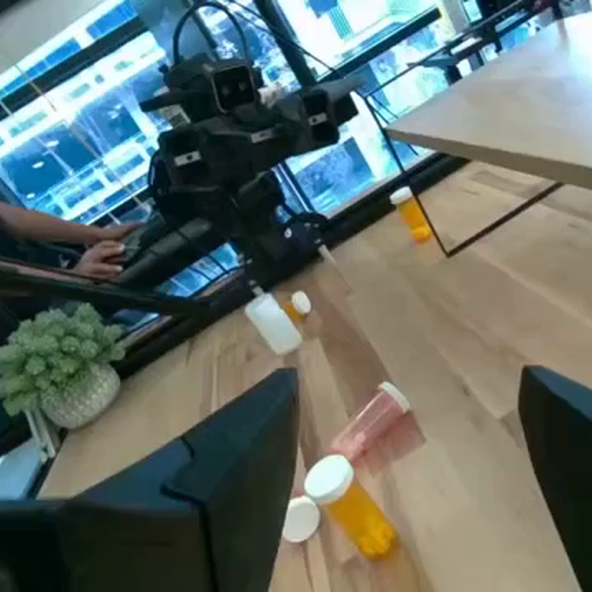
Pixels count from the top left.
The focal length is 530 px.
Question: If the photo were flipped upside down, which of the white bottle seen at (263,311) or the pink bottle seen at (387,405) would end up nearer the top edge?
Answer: the pink bottle

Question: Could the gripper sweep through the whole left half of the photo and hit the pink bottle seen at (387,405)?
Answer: no

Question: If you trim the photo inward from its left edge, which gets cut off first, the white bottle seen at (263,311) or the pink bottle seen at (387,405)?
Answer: the white bottle

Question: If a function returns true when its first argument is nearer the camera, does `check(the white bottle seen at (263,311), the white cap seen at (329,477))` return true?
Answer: no

